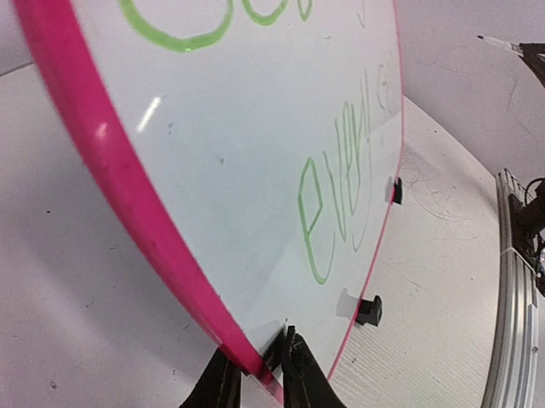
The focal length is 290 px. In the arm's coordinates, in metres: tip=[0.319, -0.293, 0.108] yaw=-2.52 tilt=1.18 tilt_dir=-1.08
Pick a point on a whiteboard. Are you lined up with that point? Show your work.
Whiteboard: at (256, 106)
Spot straight below the gripper: (266, 345)
Error right in the image ≈ -0.022 m
Error up in the image ≈ 0.041 m
Image right, in the arm's axes = (cos(yaw), sin(yaw)) = (cos(-2.52), sin(-2.52)) = (-0.813, -0.582)
Image up, in the arm's axes = (-sin(yaw), cos(yaw)) = (0.582, -0.813)
Move = error right · image right + error up · image up = -0.022 · (-0.813, -0.582) + 0.041 · (0.582, -0.813) = (0.042, -0.021) m
Goal = tip + move = (0.319, -0.293) + (0.042, -0.021) = (0.361, -0.314) m
Length of the move = √(0.042² + (-0.021)²) = 0.047 m
Lined up (within 0.02 m)? 0.047 ≥ 0.02, so no
